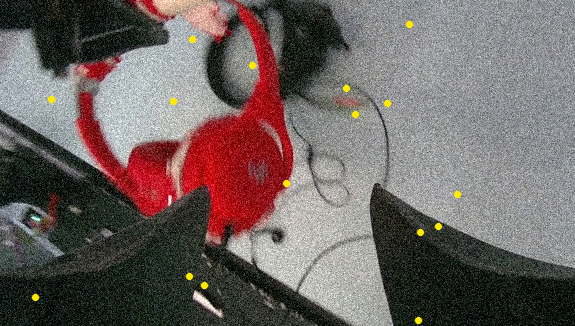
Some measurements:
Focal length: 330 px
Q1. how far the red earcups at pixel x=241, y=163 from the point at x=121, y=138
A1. I get 41.5cm.

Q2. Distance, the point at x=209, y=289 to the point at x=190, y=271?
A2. Looks like 37.2cm.

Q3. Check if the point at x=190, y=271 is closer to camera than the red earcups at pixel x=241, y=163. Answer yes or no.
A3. Yes

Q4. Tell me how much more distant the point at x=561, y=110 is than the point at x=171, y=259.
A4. 27.5cm, approximately.

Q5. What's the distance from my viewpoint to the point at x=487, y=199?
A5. Roughly 38.3cm from the viewpoint.

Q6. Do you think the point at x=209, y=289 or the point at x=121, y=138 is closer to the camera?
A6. The point at x=209, y=289 is nearer the lens.

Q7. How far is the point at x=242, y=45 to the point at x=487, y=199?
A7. That's roughly 39.4cm.

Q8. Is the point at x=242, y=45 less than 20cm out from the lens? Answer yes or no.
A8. No

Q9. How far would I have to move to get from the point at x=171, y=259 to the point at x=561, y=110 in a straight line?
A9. The distance is about 45.7cm.

